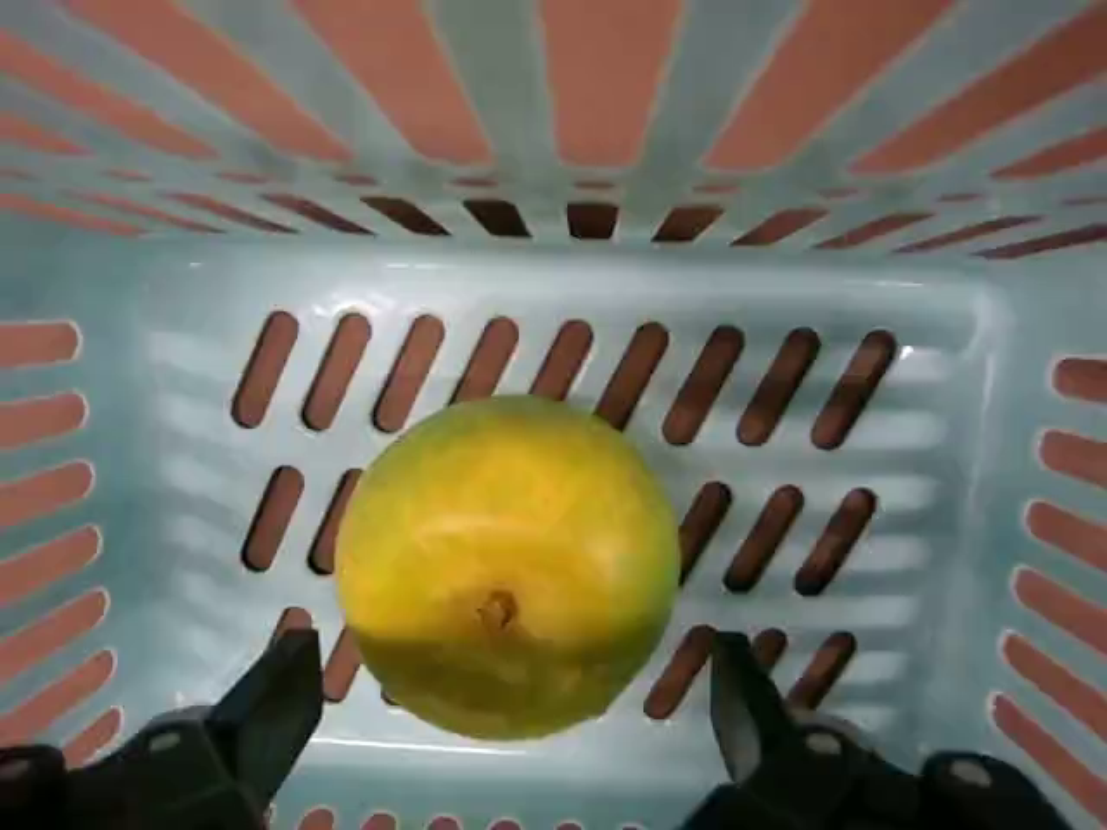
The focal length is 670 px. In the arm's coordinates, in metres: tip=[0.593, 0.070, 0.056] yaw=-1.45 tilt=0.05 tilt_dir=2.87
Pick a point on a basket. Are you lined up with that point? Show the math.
Basket: pixel (848, 324)
Where the gripper would land: (520, 642)
Gap right in the image ≈ 0.090 m
Gap up in the image ≈ 0.073 m
Image right, in the arm's axes = (cos(yaw), sin(yaw)) = (cos(-1.45), sin(-1.45)) = (0.121, -0.993)
Image up, in the arm's axes = (-sin(yaw), cos(yaw)) = (0.993, 0.121)
Move = gap right · image right + gap up · image up = 0.090 · (0.121, -0.993) + 0.073 · (0.993, 0.121) = (0.083, -0.081) m
Goal = tip + move = (0.593, 0.070) + (0.083, -0.081) = (0.676, -0.011) m
Length of the move = √(0.083² + (-0.081)²) = 0.116 m
Lined up (within 0.02 m)? 0.116 ≥ 0.02, so no
